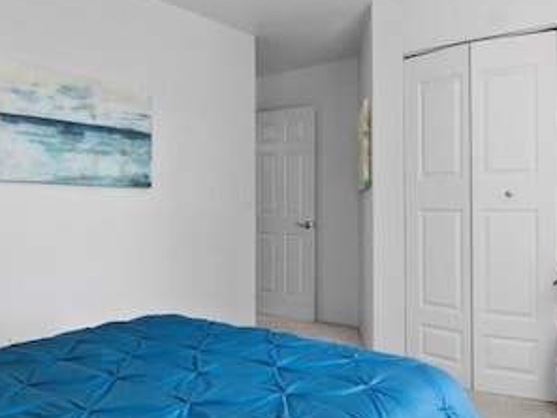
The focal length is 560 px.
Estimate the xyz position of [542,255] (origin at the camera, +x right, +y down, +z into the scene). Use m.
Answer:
(1.48, 0.26, 3.04)

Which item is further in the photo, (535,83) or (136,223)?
(136,223)

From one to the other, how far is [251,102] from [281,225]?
1462mm

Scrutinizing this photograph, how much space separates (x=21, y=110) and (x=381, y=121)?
2173 mm

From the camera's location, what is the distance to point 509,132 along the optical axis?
314cm

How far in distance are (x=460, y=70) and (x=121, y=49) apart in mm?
2119

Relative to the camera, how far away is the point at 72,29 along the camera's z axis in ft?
10.9

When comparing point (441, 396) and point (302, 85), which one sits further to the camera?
point (302, 85)

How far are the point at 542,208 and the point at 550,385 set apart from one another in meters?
0.98

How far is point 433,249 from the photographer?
349 centimetres

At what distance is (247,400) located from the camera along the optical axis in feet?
4.37

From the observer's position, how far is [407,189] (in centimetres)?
363

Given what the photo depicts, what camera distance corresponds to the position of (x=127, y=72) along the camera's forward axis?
362 centimetres

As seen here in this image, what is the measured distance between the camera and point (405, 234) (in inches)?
143

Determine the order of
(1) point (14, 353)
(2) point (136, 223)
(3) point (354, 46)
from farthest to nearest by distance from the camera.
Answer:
(3) point (354, 46)
(2) point (136, 223)
(1) point (14, 353)

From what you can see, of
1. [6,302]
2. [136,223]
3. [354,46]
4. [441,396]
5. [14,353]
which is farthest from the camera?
[354,46]

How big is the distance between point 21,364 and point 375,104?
274 centimetres

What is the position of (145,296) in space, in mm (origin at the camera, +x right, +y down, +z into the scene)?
(-854, 567, 3724)

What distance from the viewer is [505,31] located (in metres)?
3.13

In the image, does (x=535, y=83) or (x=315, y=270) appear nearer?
(x=535, y=83)

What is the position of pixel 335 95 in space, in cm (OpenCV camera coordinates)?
(54, -106, 512)

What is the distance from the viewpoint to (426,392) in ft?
4.73

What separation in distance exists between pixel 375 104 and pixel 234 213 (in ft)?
4.56
